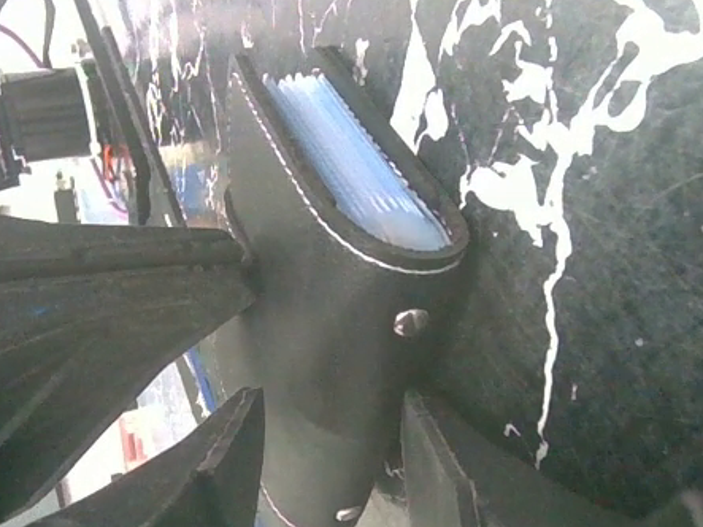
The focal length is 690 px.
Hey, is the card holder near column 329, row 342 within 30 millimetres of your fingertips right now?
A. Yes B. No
A.
